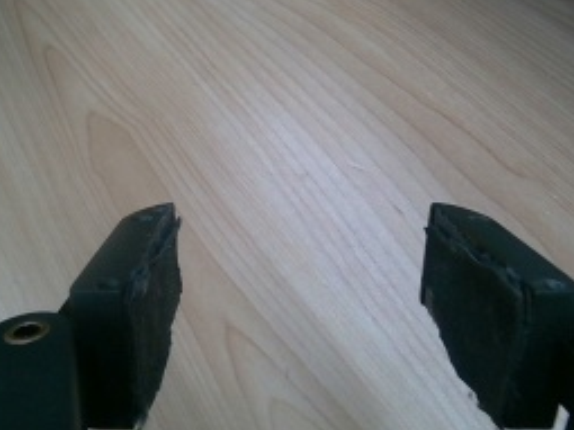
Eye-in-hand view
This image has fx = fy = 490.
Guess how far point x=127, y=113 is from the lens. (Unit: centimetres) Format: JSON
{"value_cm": 23.2}
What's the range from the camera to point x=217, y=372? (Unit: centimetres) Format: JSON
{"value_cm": 17.7}
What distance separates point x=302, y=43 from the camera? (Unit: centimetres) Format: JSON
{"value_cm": 24.0}
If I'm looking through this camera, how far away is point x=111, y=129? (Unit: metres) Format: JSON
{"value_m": 0.229}
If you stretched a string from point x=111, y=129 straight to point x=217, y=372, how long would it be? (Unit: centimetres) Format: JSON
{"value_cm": 12.6}
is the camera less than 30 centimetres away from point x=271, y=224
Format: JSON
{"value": true}
